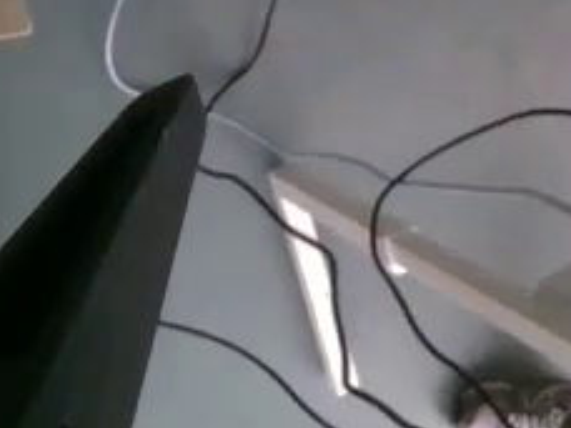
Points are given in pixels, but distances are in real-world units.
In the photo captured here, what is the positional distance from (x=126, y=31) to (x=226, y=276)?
331 millimetres

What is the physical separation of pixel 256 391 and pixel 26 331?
3.646ft

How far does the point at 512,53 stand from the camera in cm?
118.7

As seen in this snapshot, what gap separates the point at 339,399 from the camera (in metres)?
1.210

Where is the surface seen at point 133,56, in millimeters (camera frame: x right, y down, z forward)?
(-172, -188, 1015)

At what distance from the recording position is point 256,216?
1.108 metres

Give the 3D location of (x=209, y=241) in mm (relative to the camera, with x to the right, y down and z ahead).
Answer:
(-91, 32, 1098)

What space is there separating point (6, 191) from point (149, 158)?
3.094 ft

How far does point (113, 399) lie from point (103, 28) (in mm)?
952

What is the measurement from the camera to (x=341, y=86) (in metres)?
1.107

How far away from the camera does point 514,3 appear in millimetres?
1169

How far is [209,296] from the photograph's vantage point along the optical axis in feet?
3.650

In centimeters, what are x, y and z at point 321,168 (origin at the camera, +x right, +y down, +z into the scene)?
(5.1, -6.2, 112.3)

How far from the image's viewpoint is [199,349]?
3.720 feet

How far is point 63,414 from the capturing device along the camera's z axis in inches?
3.28

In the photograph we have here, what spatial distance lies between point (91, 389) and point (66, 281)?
1.1cm

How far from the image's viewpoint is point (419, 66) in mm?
1139
